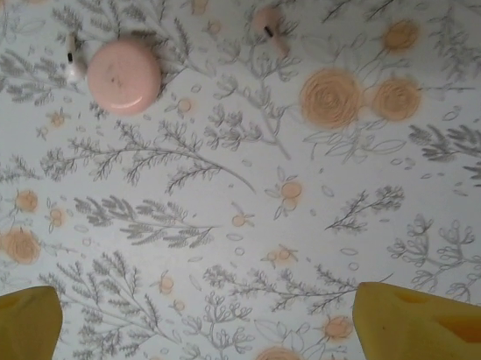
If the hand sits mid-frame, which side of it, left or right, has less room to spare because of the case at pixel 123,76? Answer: left
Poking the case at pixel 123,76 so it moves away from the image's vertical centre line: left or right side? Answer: right
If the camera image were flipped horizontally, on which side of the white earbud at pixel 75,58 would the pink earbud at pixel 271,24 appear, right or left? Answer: left
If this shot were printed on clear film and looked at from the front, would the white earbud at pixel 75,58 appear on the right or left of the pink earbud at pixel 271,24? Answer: left
